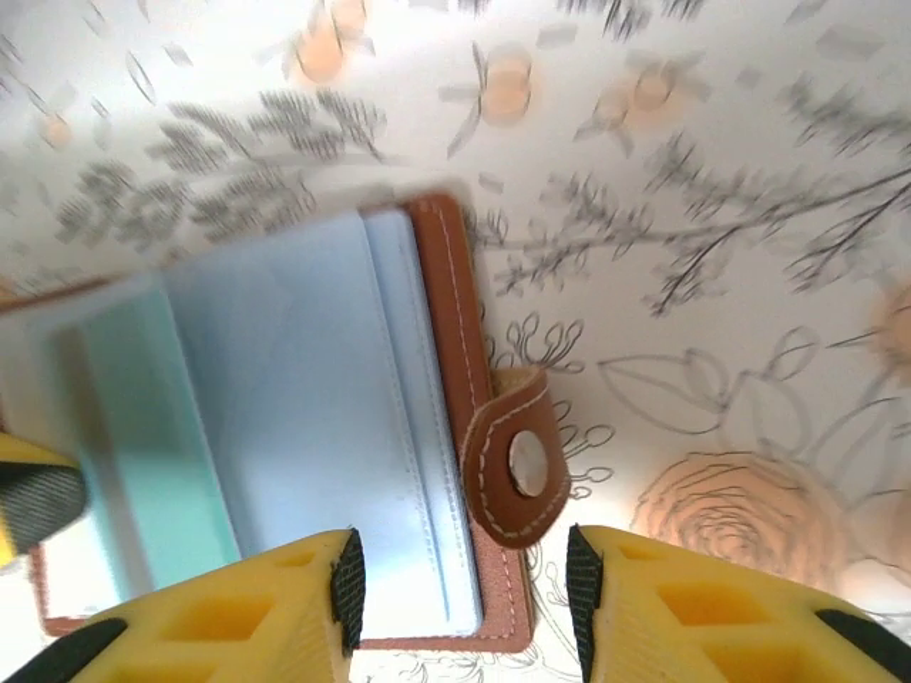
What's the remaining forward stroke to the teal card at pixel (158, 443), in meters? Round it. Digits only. 0.05
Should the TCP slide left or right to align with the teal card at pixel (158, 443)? left
